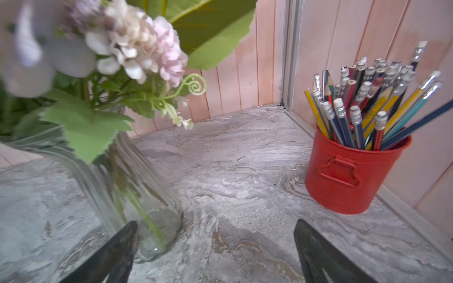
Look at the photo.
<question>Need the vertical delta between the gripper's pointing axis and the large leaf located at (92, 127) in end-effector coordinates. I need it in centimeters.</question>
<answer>up: 5.5 cm</answer>
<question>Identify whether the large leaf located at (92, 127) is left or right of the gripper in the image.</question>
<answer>left</answer>
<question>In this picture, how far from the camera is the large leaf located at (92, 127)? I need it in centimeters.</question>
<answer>8.6 cm</answer>
